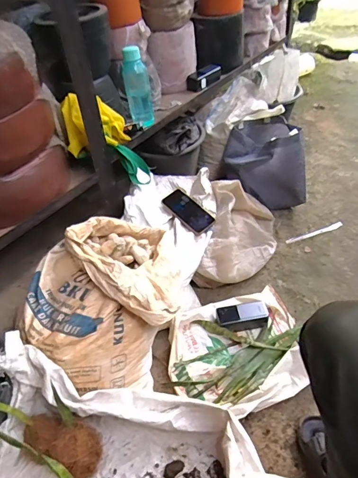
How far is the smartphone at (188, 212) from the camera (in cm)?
111.4
